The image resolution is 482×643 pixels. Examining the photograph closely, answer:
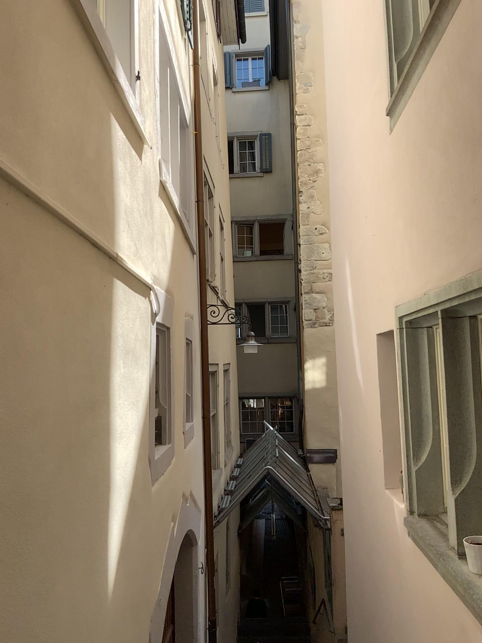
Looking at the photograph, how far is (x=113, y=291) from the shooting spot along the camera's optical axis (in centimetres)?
271

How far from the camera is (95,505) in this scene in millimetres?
2330

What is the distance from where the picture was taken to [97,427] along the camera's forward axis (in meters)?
2.39

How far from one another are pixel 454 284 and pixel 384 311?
148 cm

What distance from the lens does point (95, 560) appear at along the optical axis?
230 centimetres

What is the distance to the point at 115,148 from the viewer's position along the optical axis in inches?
111

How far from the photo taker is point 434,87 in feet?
8.46

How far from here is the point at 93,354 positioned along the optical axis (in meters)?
2.31

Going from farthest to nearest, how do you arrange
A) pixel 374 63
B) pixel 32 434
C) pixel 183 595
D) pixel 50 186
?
pixel 183 595
pixel 374 63
pixel 50 186
pixel 32 434

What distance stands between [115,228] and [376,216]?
213 cm

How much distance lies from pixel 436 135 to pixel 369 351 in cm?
240

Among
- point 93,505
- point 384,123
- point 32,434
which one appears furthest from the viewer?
point 384,123

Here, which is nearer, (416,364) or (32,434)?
(32,434)

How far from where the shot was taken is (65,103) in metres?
2.05

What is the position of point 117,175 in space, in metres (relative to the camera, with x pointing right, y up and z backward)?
(-0.66, 0.76, -2.84)

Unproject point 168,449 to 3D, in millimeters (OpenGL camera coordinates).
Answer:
(-584, -1028, -4238)

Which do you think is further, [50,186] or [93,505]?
[93,505]

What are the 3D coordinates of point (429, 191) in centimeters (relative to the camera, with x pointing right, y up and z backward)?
(95, 66, -273)

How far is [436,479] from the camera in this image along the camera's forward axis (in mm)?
2867

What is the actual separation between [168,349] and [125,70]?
2209 millimetres

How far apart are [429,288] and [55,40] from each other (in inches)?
79.9

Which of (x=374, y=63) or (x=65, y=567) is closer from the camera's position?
(x=65, y=567)

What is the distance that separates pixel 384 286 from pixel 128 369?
1.94 metres
